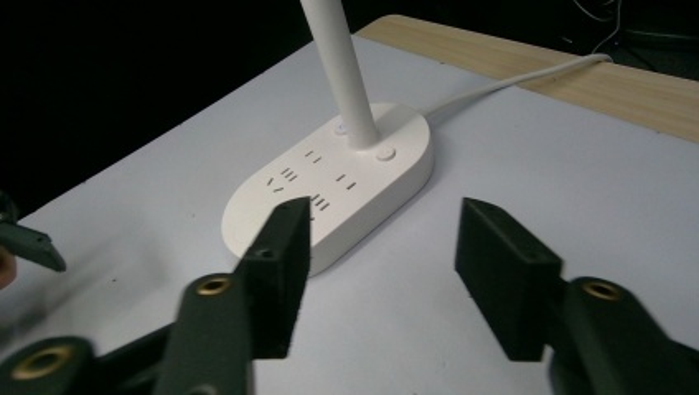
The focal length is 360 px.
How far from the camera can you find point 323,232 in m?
0.235

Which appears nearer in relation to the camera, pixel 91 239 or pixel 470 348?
pixel 470 348

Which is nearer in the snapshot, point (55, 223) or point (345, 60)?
point (345, 60)

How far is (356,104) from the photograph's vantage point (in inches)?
9.81

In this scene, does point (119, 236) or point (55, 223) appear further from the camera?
point (55, 223)

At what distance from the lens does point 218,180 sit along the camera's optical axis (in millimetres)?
356

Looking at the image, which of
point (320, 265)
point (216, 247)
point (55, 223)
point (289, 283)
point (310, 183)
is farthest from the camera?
point (55, 223)

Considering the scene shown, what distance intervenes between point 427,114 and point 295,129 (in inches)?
5.51

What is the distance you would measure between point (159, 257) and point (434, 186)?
0.784 ft

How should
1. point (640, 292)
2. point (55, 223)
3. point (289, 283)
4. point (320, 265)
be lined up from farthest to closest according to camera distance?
point (55, 223)
point (320, 265)
point (640, 292)
point (289, 283)

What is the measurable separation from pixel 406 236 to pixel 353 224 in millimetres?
39

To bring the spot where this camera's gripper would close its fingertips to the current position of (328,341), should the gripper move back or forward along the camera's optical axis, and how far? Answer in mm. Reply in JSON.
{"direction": "forward", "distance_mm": 106}

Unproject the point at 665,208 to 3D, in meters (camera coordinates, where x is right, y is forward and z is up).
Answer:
(0.189, 0.213, -0.007)

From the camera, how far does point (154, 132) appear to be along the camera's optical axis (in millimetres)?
508

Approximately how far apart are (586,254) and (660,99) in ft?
0.540

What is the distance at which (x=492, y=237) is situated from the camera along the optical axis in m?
0.084

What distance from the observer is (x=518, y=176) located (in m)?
0.259

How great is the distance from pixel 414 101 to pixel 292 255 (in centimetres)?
30.2

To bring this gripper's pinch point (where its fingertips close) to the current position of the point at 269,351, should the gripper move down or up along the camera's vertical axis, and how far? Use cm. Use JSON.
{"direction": "down", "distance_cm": 2.7}

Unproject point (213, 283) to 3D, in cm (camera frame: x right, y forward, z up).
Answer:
(-2.6, 6.8, -1.7)

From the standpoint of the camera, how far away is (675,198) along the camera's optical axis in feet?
0.707

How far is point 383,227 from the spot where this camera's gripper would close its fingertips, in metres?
0.152

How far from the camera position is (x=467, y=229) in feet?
0.319

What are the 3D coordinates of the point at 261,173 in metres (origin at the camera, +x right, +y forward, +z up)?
(-0.072, 0.294, 0.019)

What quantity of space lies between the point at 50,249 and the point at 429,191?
0.253m

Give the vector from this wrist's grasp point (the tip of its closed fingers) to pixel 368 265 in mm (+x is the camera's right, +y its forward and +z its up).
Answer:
(5, 133, -40)

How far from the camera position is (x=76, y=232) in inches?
14.32
